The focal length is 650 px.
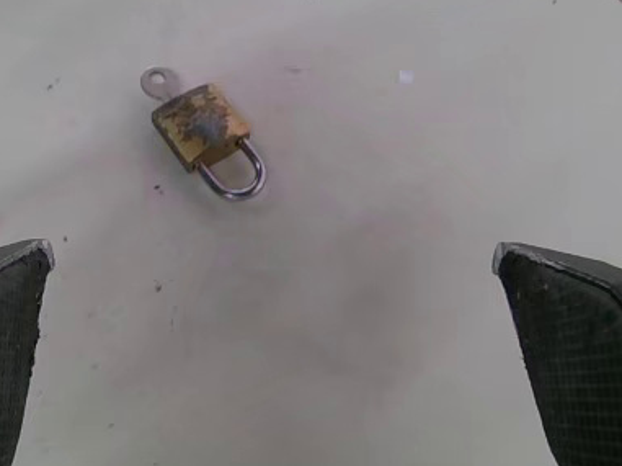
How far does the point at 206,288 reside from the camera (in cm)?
17.0

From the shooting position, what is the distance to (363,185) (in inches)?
7.45

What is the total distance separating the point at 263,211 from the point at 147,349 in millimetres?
52

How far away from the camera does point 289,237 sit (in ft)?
0.590

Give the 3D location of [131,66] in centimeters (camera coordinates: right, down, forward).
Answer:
(-5.8, -5.4, 20.1)

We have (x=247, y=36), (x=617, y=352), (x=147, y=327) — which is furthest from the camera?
(x=247, y=36)

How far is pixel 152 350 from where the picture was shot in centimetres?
15.6

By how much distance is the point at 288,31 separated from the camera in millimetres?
213

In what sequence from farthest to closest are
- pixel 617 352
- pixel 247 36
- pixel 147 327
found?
1. pixel 247 36
2. pixel 147 327
3. pixel 617 352

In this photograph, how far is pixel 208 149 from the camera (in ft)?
0.597

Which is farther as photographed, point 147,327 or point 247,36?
point 247,36

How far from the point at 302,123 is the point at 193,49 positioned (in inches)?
1.77

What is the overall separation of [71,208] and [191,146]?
0.128 ft

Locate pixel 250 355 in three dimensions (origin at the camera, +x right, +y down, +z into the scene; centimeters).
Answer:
(-1.5, 3.0, 15.9)

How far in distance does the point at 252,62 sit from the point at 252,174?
0.042m

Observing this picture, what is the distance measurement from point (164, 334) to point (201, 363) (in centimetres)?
1.3

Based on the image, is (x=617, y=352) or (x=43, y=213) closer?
(x=617, y=352)

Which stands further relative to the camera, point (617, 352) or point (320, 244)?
point (320, 244)

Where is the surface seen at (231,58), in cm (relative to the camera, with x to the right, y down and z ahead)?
(-2.6, -5.7, 20.6)

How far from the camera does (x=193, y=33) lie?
209 mm

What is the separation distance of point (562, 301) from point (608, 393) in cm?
1.4

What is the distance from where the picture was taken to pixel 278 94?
0.663 ft

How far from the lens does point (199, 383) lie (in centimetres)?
15.2
